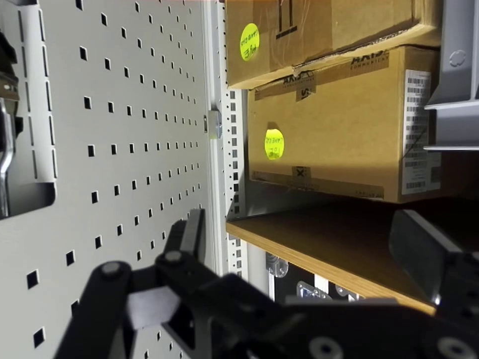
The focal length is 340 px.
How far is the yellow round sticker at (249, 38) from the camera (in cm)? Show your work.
Real size ≈ 6.1 cm
Endpoints: (249, 23), (249, 59)
Size in pixels = 59 - 23 = 36 px
Depth = focal length × real size / size in pixels = 340 × 6.1 / 36 = 57.6 cm
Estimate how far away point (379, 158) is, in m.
0.442
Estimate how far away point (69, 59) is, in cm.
24.6
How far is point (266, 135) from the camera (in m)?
0.669
